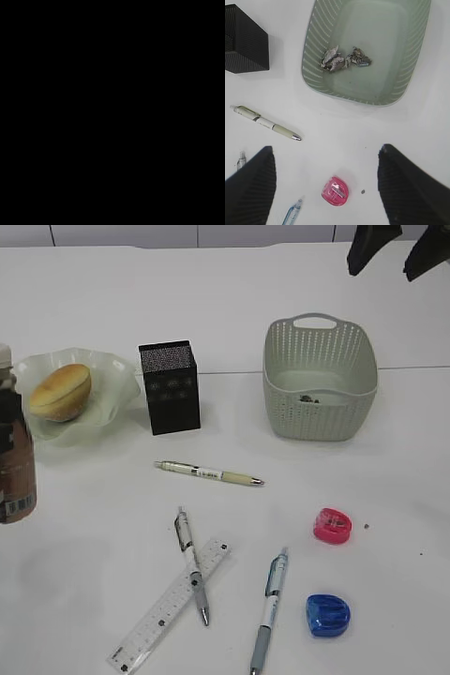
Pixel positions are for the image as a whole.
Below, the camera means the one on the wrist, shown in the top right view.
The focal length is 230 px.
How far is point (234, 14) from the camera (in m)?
0.353
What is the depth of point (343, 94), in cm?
39.7
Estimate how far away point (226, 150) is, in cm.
43.0
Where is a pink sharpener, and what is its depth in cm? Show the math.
Location: (335, 191)
Edge pixels: (325, 184), (347, 199)
Size in pixels = sqrt((347 - 325)**2 + (199 - 184)**2) = 27 px
Physical size ~ 4.2 cm
Depth = focal length * physical size / size in pixels = 230 * 4.2 / 27 = 35.8 cm
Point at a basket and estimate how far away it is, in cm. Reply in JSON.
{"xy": [318, 55], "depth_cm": 38.4}
